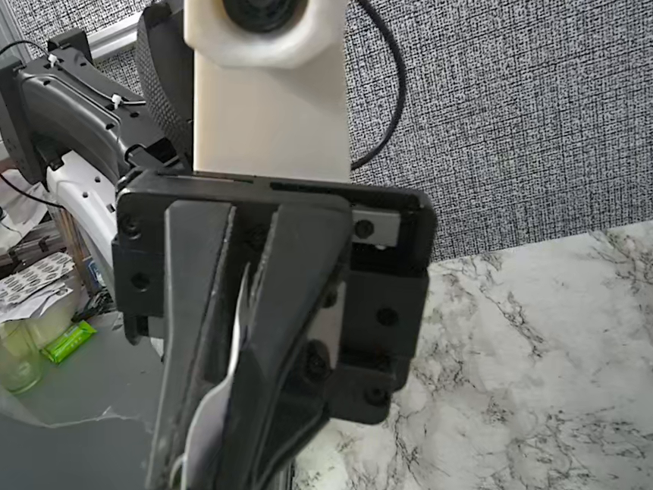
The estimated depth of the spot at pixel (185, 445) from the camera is 10 cm.
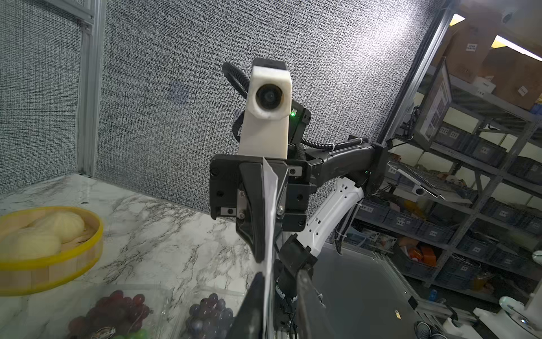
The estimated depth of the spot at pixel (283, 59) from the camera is 61 cm.
